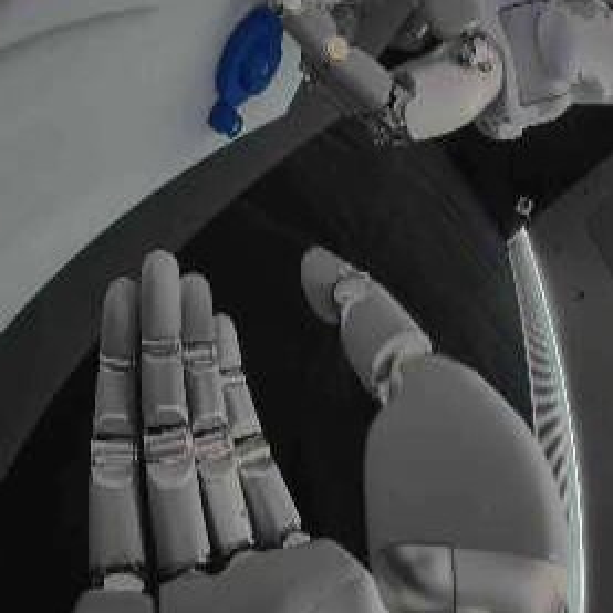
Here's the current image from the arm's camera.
(1) How much distance separates the camera from the point at x=266, y=43?
Solution: 6.9 inches.
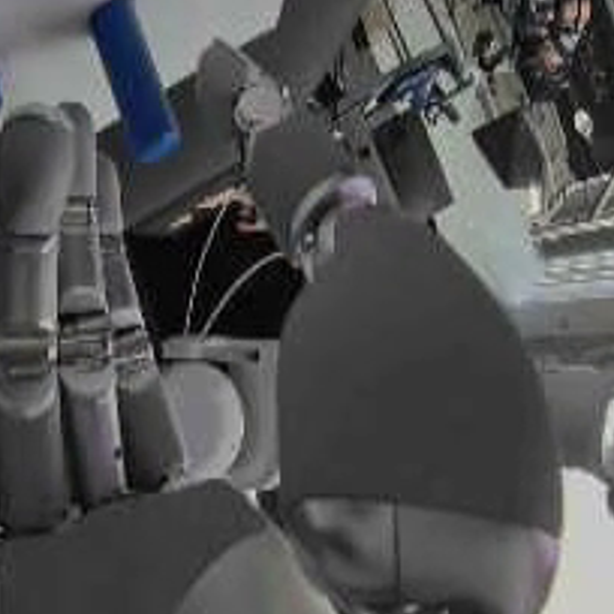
(2) How much distance separates the camera from the point at x=425, y=185?
Solution: 54.6 inches.
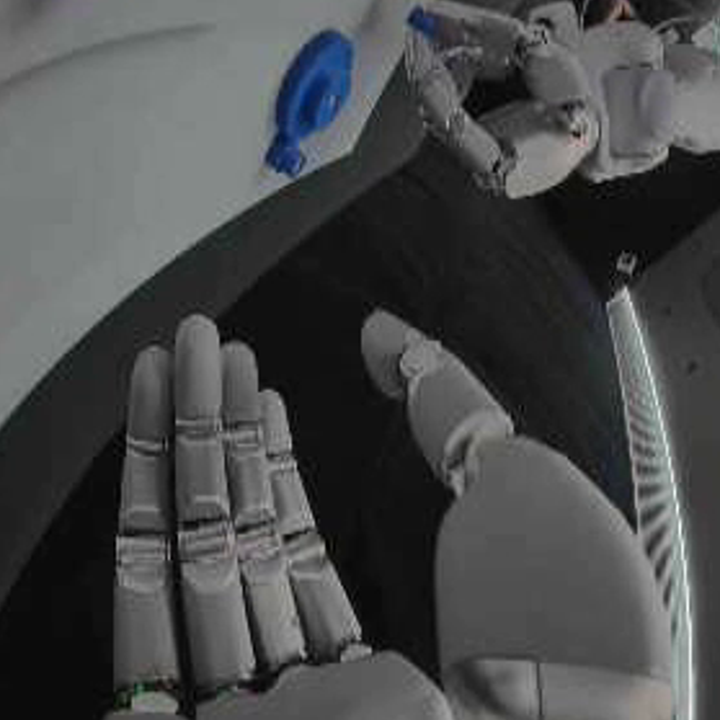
(3) How much distance separates the camera from the point at x=140, y=313?
Solution: 8.2 inches.
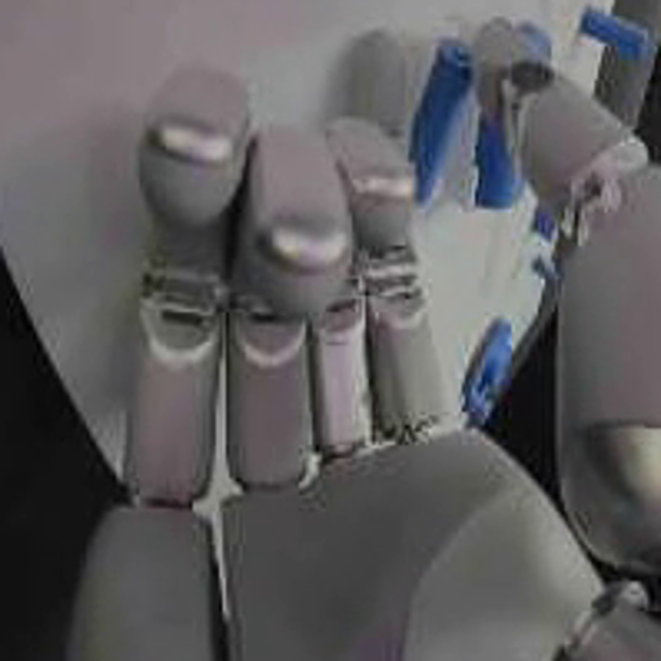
(4) How much distance separates the camera from the point at x=58, y=250?
Solution: 3.5 inches.
